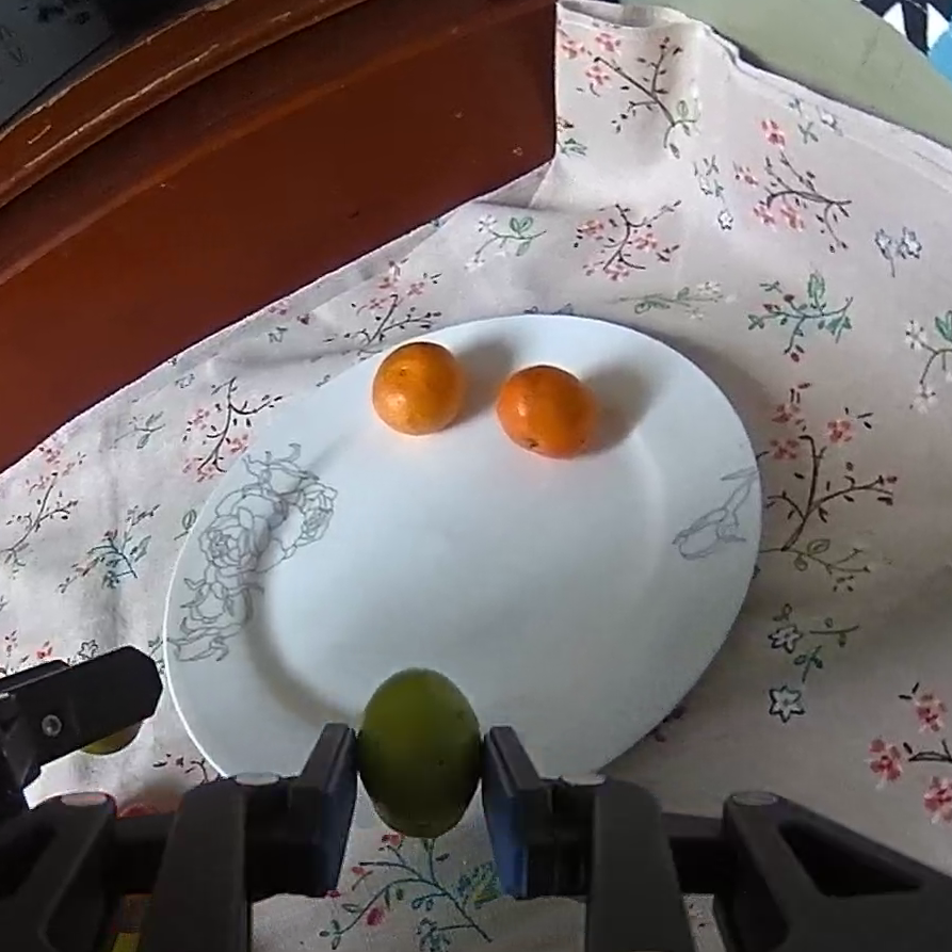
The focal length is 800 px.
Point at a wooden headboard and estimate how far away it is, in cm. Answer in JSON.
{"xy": [368, 79], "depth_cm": 31.4}
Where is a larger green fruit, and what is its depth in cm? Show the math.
Pixel: (421, 743)
Edge pixels: (418, 668), (418, 837)
Span in pixels = 837 − 668 = 169 px
True span ≈ 3.2 cm
Depth = focal length × true span / span in pixels = 800 × 3.2 / 169 = 15.1 cm
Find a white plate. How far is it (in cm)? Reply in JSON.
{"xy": [575, 594], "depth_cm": 22.9}
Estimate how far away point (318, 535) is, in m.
0.29
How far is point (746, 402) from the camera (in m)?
0.25
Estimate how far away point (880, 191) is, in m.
0.19
